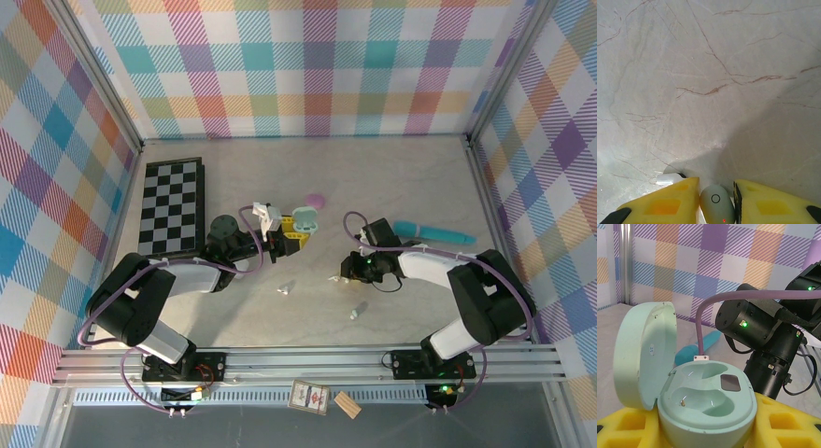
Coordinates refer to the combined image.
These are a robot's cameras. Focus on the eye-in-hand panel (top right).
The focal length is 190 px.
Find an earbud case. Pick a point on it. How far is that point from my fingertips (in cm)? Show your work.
Where the fingertips would meet: at (718, 187), depth ~ 9.3 cm
Earbud case: at (717, 208), depth ~ 8.4 cm
Forward = object depth - fingertip depth = 8.4 - 9.3 = -0.9 cm
Right of the fingertips ~ 0.0 cm
Down from the fingertips ~ 0.6 cm
Total distance = sqrt(forward**2 + right**2 + down**2) = sqrt((-0.9)**2 + 0.0**2 + 0.6**2) = 1.1 cm
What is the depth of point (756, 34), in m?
0.069
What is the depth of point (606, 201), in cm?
18.9
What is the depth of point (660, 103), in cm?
10.7
